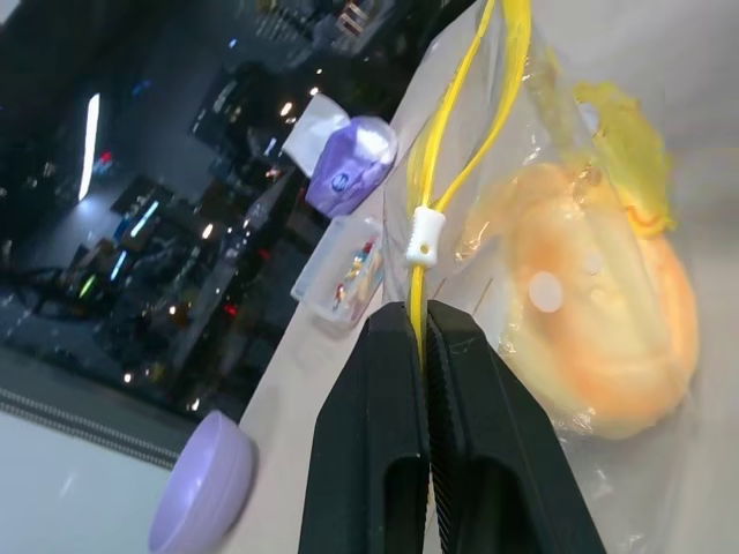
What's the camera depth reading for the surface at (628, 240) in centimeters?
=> About 14.2 cm
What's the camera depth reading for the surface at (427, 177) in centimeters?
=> About 10.1 cm
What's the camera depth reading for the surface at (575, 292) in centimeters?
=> About 13.9 cm
